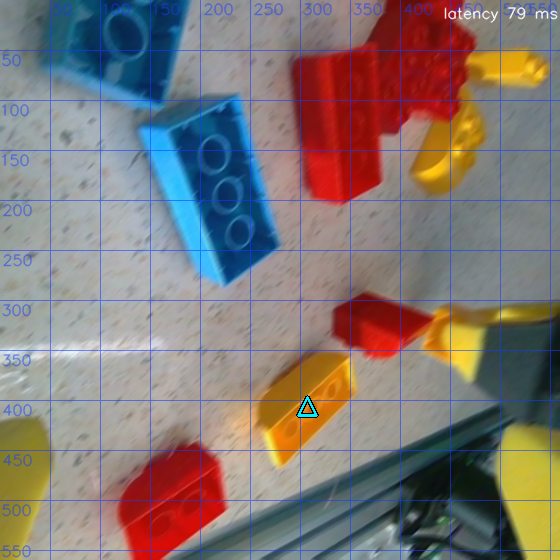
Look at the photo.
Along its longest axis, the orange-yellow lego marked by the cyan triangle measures 6 cm.
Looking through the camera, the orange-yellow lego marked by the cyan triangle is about 24 cm away.
